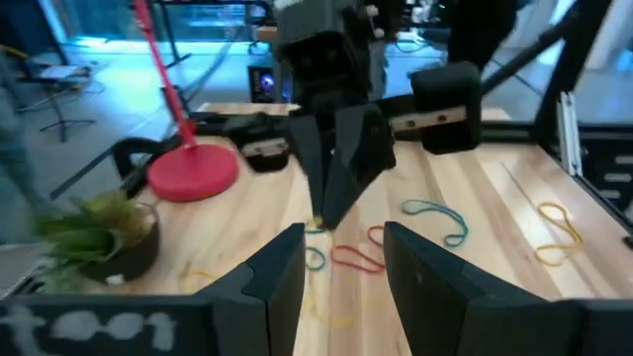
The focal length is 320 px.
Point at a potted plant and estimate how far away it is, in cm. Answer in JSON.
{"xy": [102, 236], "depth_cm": 32.3}
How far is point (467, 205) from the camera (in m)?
0.490
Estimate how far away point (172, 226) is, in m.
0.459
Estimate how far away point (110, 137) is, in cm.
279.6
